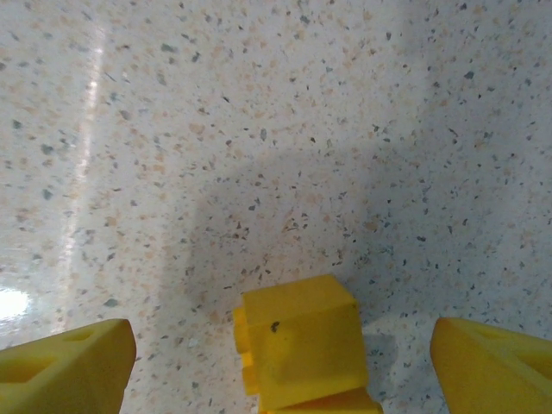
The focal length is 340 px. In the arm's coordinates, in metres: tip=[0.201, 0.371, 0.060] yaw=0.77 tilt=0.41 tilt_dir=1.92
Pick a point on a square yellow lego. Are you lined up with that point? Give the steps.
Square yellow lego: pixel (297, 329)
Where the gripper would land: (269, 302)
Error right in the image ≈ 0.008 m
Error up in the image ≈ -0.008 m
Image right, in the arm's axes = (cos(yaw), sin(yaw)) = (cos(0.77), sin(0.77)) = (0.718, 0.696)
Image up, in the arm's axes = (-sin(yaw), cos(yaw)) = (-0.696, 0.718)
Move = error right × image right + error up × image up = 0.008 × (0.718, 0.696) + (-0.008) × (-0.696, 0.718) = (0.011, 0.000) m
Goal = tip + move = (0.201, 0.371) + (0.011, 0.000) = (0.212, 0.371) m
Length of the move = √(0.011² + 0.000²) = 0.011 m
Lined up (within 0.02 m)? 0.011 < 0.02, so yes
